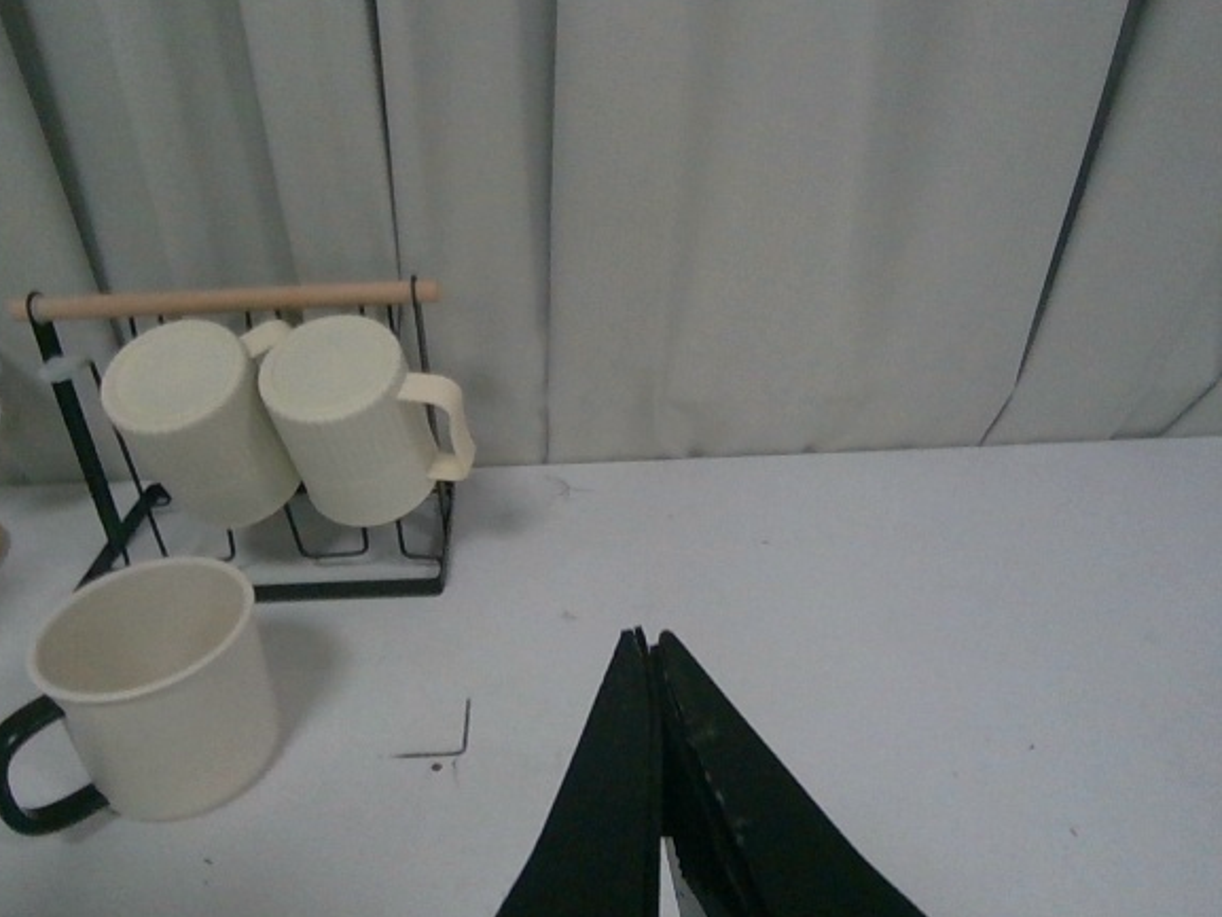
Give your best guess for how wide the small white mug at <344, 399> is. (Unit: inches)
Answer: 3.5 in
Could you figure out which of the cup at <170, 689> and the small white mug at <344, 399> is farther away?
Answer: the small white mug
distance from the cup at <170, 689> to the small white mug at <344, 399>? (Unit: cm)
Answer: 15.7 cm
